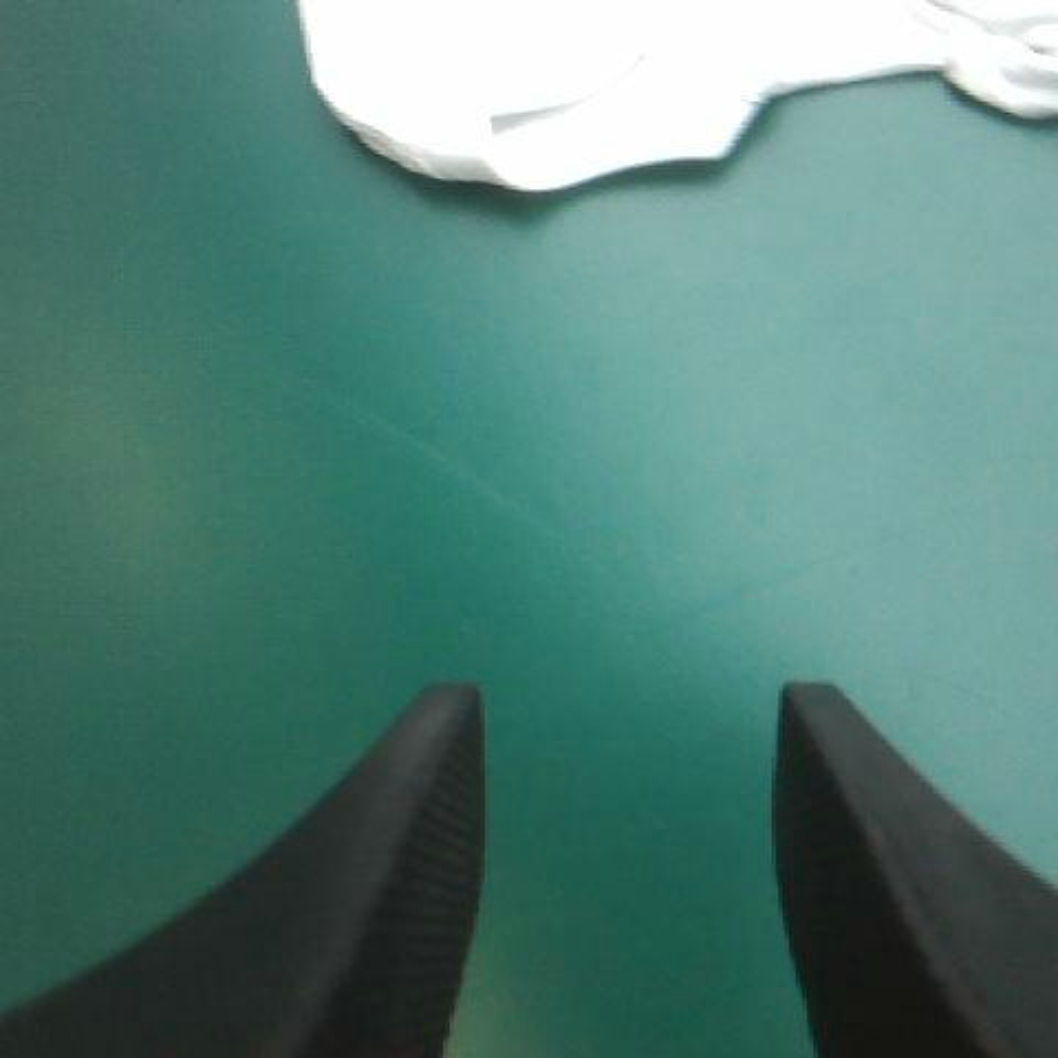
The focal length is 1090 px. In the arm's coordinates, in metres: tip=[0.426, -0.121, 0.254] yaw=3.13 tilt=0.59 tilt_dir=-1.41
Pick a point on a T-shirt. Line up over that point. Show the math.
T-shirt: at (571, 91)
Spot straight below the gripper: (709, 731)
Gap right in the image: about -0.032 m
Gap up in the image: about 0.184 m
Image right, in the arm's axes = (cos(yaw), sin(yaw)) = (cos(3.13), sin(3.13)) = (-1.000, 0.012)
Image up, in the arm's axes = (-sin(yaw), cos(yaw)) = (-0.012, -1.000)
Move = gap right * image right + gap up * image up = -0.032 * (-1.000, 0.012) + 0.184 * (-0.012, -1.000) = (0.030, -0.184) m
Target = tip + move = (0.426, -0.121) + (0.030, -0.184) = (0.456, -0.305) m
Distance to move = sqrt(0.030^2 + (-0.184)^2) = 0.186 m
Lined up already (within 0.02 m)? 0.186 >= 0.02, so no
